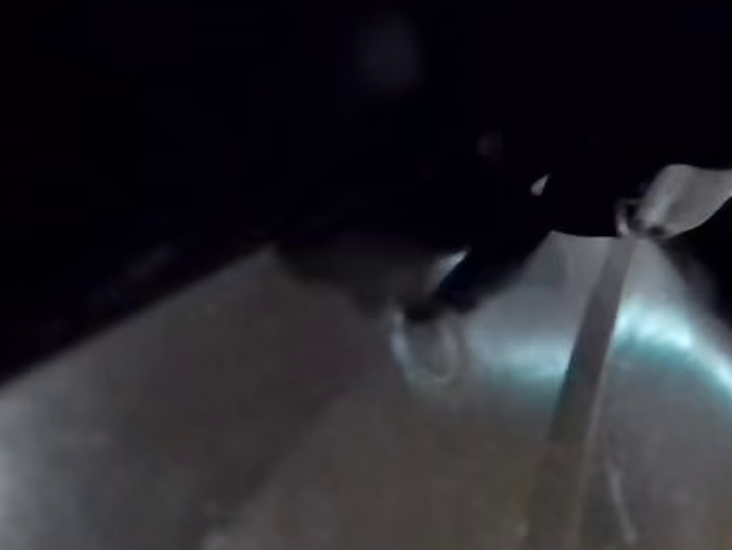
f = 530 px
**Estimate depth: pixel x=392, y=89.**
75 millimetres.

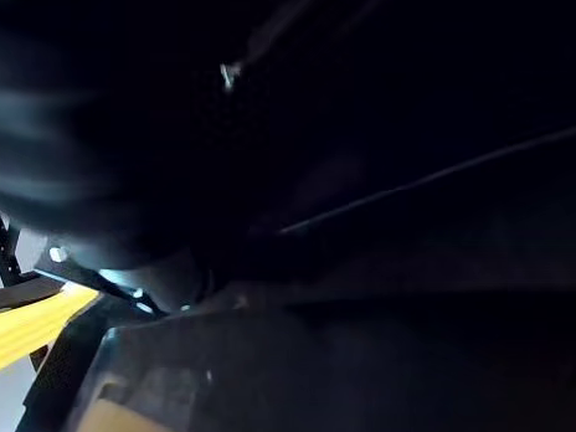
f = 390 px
**Estimate depth: pixel x=42, y=183.**
70 millimetres.

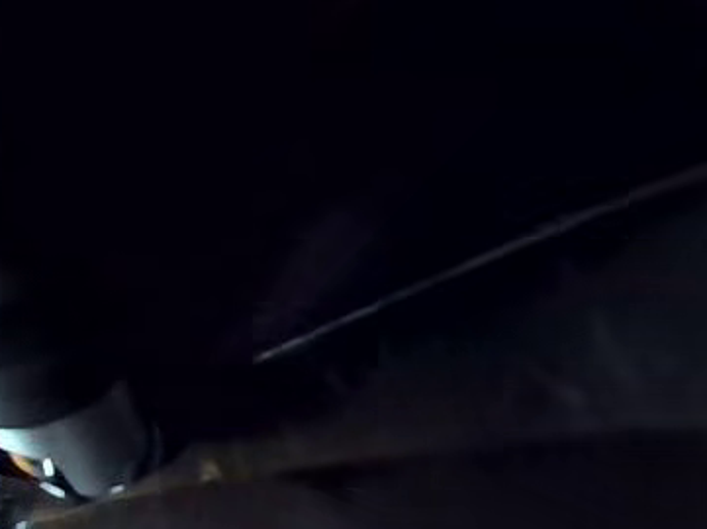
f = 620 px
**Estimate depth: pixel x=668, y=175.**
82 millimetres.

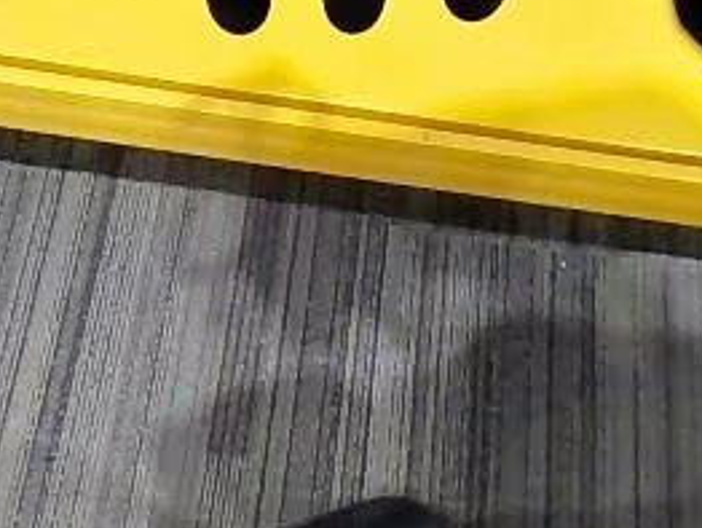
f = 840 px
**Estimate depth: pixel x=371, y=293.**
698 millimetres.

